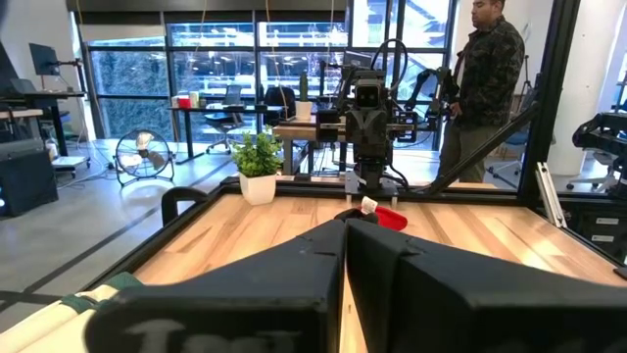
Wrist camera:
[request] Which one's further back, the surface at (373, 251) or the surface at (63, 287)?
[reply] the surface at (63, 287)
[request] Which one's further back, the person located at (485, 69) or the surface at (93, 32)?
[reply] the surface at (93, 32)
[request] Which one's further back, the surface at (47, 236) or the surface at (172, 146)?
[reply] the surface at (172, 146)
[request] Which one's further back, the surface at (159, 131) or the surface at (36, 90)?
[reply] the surface at (159, 131)
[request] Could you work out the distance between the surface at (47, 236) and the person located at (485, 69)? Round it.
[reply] 10 feet
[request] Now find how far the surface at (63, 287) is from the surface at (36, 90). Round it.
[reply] 9 feet
